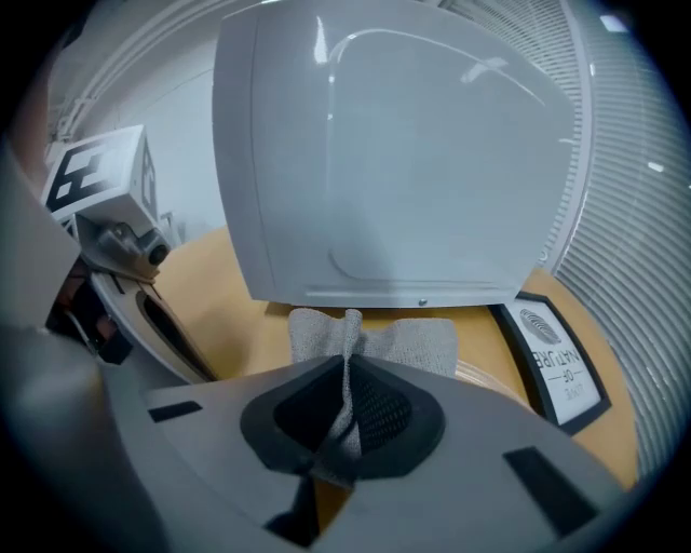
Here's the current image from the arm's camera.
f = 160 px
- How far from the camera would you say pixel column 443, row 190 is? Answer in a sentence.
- It's roughly 8.8 centimetres from the lens.
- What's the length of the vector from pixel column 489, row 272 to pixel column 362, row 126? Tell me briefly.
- Around 15.7 centimetres.
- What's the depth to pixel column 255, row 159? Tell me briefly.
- Close to 7.7 centimetres.
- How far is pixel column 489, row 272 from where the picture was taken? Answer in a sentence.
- I'd say 12.4 centimetres.
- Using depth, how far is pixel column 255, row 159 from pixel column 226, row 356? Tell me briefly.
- Close to 15.0 centimetres.
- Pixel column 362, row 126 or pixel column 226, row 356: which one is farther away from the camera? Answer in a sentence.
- Pixel column 226, row 356 is the farther one.
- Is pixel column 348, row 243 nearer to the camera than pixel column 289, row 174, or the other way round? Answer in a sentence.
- Pixel column 289, row 174 sits closer.
